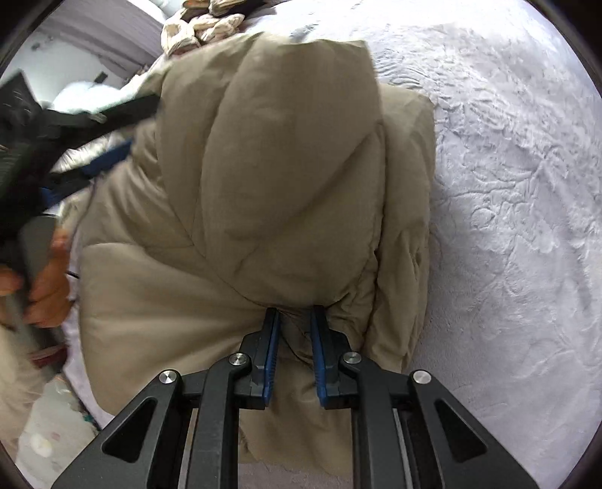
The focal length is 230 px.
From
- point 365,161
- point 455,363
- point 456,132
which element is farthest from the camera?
point 456,132

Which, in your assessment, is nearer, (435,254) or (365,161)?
(365,161)

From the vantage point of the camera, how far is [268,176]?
0.088m

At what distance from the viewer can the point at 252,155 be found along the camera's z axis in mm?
85

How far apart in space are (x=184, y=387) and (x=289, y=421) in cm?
5.7

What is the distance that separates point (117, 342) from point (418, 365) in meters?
0.187

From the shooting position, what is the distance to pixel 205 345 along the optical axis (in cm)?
10.9

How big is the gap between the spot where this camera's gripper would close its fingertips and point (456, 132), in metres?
0.194

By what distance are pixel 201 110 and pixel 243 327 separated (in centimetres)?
11.6

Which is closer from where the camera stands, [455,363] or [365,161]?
[365,161]

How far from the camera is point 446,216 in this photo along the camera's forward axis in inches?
5.12

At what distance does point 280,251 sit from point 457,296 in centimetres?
11.4

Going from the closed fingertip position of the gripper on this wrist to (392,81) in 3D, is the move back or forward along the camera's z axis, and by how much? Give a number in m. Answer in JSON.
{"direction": "forward", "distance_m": 0.033}

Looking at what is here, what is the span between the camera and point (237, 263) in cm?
10.7

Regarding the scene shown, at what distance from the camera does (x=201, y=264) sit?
0.118 metres

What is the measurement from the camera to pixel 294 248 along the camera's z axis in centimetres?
9.7

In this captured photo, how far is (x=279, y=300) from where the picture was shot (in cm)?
10.7

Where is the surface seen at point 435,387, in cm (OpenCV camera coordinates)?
(4.8, 4.3, 5.7)

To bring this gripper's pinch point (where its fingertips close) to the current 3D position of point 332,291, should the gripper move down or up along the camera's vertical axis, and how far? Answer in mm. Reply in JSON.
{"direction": "up", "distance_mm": 22}

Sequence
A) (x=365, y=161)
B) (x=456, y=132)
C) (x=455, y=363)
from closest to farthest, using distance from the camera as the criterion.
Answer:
(x=365, y=161), (x=455, y=363), (x=456, y=132)

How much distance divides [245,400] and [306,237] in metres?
0.067

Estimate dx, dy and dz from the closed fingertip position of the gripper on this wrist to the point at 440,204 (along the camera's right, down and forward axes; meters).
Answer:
(0.102, -0.074, 0.004)

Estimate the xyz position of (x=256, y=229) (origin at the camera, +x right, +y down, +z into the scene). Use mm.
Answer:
(-15, -13, 98)

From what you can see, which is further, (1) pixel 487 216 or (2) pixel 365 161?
(1) pixel 487 216

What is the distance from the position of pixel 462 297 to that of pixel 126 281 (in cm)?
20.9

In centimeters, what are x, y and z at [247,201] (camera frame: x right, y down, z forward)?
(-1.9, -2.4, 9.4)

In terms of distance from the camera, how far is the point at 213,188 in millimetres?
98
